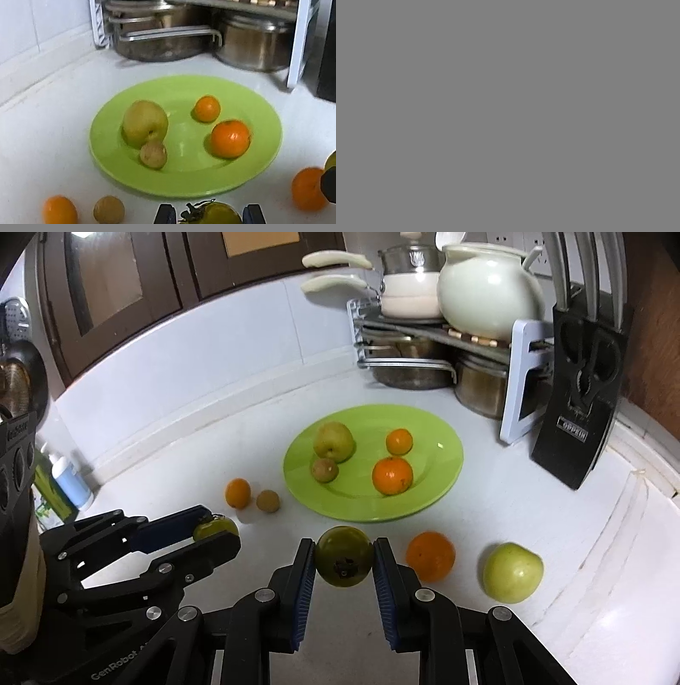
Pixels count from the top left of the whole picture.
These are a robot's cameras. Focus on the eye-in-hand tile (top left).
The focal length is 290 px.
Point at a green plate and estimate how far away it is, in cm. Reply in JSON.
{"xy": [114, 168], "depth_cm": 26.8}
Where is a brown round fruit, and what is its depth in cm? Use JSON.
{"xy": [109, 210], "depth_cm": 22.9}
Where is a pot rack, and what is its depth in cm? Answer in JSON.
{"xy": [299, 41], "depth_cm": 35.8}
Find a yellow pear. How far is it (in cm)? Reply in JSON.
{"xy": [145, 123], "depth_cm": 28.7}
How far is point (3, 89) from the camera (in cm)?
38.4
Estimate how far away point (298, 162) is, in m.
0.308
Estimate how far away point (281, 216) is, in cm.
25.1
